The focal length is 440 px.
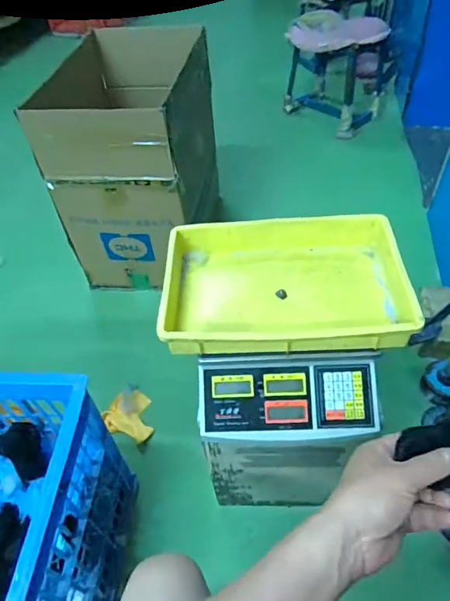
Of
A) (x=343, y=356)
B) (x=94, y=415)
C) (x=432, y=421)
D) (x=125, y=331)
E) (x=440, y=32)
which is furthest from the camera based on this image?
(x=440, y=32)

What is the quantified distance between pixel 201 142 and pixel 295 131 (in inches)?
38.48

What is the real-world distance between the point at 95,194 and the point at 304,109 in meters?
1.35

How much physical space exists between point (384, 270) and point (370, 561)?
1.498 feet

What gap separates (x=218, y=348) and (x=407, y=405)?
2.197 ft

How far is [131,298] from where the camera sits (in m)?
1.39

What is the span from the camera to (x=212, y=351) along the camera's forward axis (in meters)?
0.64

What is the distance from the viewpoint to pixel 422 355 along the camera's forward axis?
47.07 inches

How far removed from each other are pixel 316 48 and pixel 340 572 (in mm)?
1930

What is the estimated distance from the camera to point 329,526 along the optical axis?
346 mm

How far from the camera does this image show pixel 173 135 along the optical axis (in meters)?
1.04

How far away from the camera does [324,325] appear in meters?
0.66

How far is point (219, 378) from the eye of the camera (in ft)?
2.17

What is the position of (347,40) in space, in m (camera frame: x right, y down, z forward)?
(0.478, -1.014, 1.730)

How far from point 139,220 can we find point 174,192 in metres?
0.14

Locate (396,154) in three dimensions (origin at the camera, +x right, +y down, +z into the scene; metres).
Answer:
(0.755, -0.645, 1.953)

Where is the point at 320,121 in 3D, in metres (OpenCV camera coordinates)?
(0.452, -0.843, 2.086)

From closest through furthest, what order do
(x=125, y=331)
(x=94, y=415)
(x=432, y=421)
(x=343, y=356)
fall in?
(x=343, y=356) < (x=94, y=415) < (x=432, y=421) < (x=125, y=331)

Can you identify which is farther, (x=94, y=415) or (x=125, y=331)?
(x=125, y=331)

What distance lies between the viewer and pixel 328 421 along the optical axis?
65.0cm

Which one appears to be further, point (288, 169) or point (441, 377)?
point (288, 169)

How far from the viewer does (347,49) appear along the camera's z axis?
5.733 feet
